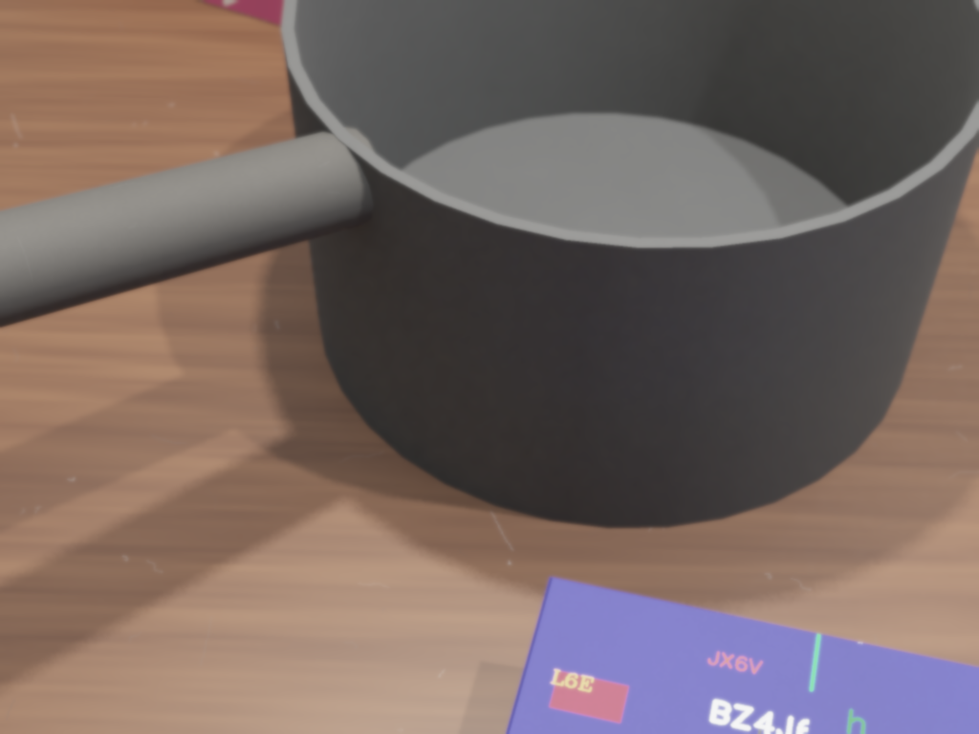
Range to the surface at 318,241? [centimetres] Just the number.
39.7
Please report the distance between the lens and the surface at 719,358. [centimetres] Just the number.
35.5
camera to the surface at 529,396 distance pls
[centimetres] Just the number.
36.9
